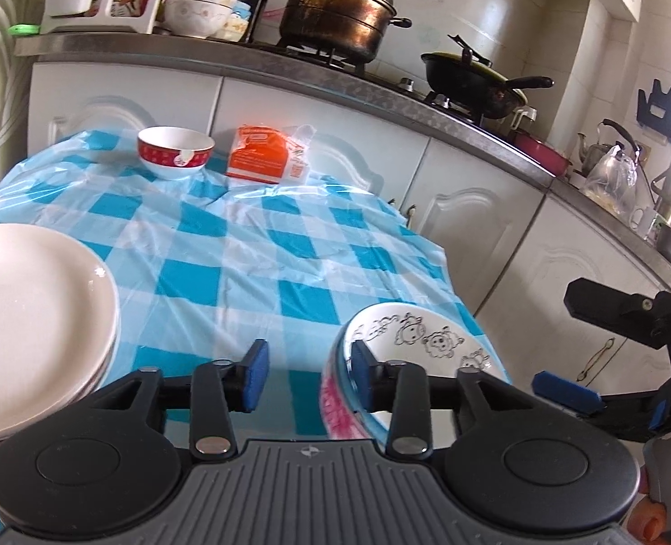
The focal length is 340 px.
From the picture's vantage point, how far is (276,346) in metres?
0.228

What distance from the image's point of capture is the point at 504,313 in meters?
0.793

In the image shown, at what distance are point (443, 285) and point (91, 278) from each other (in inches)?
14.40

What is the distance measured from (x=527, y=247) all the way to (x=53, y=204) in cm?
92.2

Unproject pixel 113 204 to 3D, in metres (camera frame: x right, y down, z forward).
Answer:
(-0.230, -0.070, 0.286)

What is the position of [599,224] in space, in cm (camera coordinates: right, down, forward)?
(56.8, -9.5, 53.7)

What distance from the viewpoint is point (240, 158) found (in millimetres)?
428

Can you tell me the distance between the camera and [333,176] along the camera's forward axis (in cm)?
56.5

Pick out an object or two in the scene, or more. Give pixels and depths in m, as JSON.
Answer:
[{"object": "red-and-white bowl", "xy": [174, 152], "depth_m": 0.331}, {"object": "pink patterned bowl", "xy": [339, 405], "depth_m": 0.130}, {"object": "table", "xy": [250, 233], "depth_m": 0.324}, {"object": "orange packet", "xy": [259, 159], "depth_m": 0.434}, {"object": "blue-rimmed cartoon bowl", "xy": [416, 337], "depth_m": 0.194}]

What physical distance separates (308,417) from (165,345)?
0.101 m

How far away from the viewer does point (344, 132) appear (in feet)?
1.716

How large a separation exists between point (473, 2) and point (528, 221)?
77.6 centimetres

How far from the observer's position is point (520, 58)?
2.966 ft

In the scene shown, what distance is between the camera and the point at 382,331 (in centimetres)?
19.0

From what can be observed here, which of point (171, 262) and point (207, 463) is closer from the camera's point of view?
point (207, 463)

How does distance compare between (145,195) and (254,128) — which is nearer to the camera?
(145,195)

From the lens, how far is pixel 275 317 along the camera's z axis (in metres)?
0.251

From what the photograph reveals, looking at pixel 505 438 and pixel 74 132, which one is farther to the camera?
pixel 74 132
